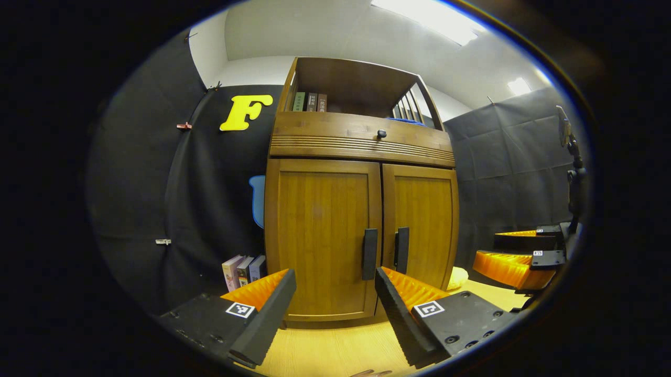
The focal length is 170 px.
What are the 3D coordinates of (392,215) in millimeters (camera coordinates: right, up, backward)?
(151, -73, -411)

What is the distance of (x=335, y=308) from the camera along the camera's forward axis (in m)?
0.373

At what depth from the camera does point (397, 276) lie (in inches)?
4.84

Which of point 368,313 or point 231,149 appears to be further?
point 231,149

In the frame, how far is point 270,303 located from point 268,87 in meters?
1.280

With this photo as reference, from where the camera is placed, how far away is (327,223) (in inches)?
15.42

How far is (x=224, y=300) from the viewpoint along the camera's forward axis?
66mm

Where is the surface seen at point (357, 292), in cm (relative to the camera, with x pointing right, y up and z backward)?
(6.4, -31.9, -38.4)

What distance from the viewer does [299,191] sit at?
1.275 ft

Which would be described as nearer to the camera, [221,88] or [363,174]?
[363,174]

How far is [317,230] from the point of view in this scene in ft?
1.264

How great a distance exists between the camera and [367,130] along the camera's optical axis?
0.441 m

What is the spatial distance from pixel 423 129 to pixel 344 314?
2.347ft

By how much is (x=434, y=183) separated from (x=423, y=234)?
0.570 feet

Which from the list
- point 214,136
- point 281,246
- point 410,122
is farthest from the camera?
point 214,136

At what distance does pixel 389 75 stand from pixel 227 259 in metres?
1.343

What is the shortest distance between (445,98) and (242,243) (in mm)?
3068

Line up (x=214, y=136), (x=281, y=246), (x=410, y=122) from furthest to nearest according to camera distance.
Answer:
(x=214, y=136) > (x=410, y=122) > (x=281, y=246)

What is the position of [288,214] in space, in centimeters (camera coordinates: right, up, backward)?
(-10.6, -6.3, -37.6)

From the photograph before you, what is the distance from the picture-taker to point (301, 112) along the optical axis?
427 millimetres

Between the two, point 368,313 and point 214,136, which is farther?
point 214,136

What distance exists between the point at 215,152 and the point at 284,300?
935 millimetres

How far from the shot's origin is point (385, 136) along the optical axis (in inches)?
16.62
